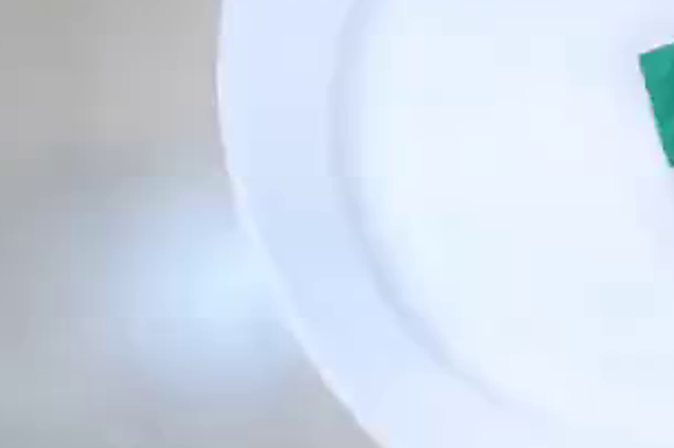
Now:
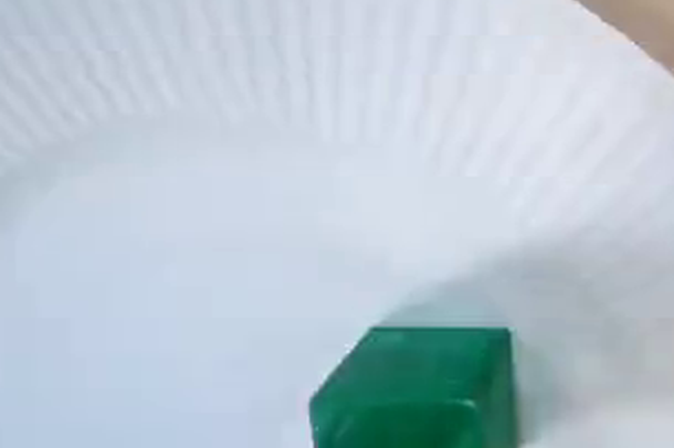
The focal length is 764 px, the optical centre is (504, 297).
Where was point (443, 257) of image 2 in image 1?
out of view
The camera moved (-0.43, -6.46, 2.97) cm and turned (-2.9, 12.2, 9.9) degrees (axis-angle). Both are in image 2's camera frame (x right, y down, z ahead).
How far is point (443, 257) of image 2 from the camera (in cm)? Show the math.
Match in image 1: out of view, so can't triangulate
Depth by eye ≈ 11.9 cm
